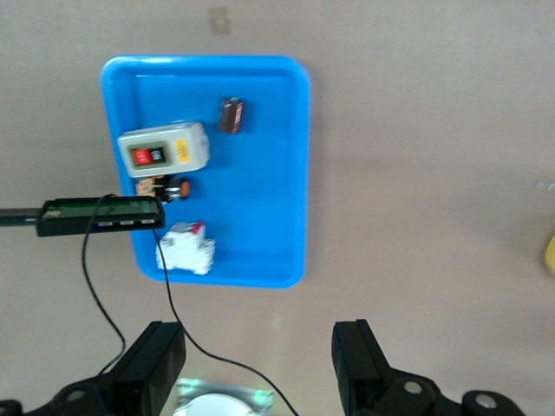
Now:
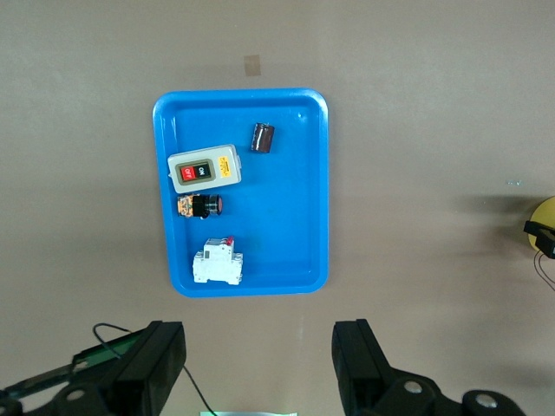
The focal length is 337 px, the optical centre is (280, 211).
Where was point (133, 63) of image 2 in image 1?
[75, 14]
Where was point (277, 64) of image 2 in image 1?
[250, 20]
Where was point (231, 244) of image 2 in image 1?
[198, 232]
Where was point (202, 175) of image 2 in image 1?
[158, 159]
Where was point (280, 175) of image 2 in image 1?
[254, 158]
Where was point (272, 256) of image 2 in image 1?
[245, 245]
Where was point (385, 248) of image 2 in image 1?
[373, 246]
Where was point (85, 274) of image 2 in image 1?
[54, 246]
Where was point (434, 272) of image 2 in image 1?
[427, 276]
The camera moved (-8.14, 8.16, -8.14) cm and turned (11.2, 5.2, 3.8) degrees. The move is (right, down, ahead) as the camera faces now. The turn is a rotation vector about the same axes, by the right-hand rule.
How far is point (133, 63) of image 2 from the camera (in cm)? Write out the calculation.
Match in image 1: (75, 14)
Lens distortion: small
Without the rotation = (75, 14) rotated by (-11.2, -5.2, -3.8) degrees = (41, 99)
Shift in x = 41 − 133 = -92 px
Pixels from centre = 41 − 280 = -239 px
Depth = (focal length × move right − pixels from centre × move ahead) ÷ shift = (337 × (-8.14) − (-239) × (-8.14)) ÷ (-92) = (-2743.18 − 1945.46) ÷ (-92) = -4688.64 ÷ (-92) = 51.0 cm
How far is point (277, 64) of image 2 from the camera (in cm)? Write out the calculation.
Match in image 1: (250, 20)
Lens distortion: small
Without the rotation = (250, 20) rotated by (-11.2, -5.2, -3.8) degrees = (213, 101)
Shift in x = 213 − 277 = -64 px
Pixels from centre = 213 − 280 = -67 px
Depth = (focal length × move right − pixels from centre × move ahead) ÷ shift = (337 × (-8.14) − (-67) × (-8.14)) ÷ (-64) = (-2743.18 − 545.38) ÷ (-64) = -3288.56 ÷ (-64) = 51.4 cm
